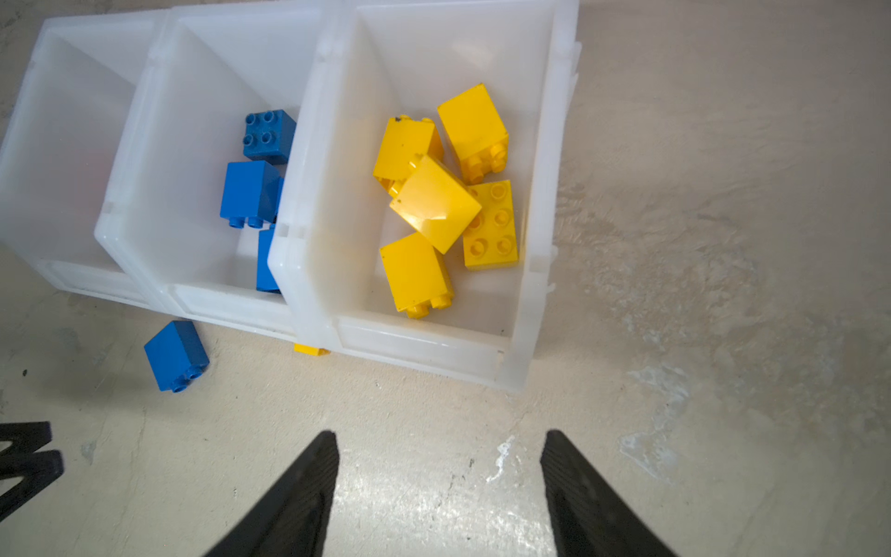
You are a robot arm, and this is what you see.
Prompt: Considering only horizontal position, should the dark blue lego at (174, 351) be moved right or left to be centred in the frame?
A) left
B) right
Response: B)

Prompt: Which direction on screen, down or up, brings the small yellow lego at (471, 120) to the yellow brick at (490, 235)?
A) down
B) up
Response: A)

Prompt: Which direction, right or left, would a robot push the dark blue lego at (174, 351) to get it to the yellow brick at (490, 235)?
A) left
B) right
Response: B)

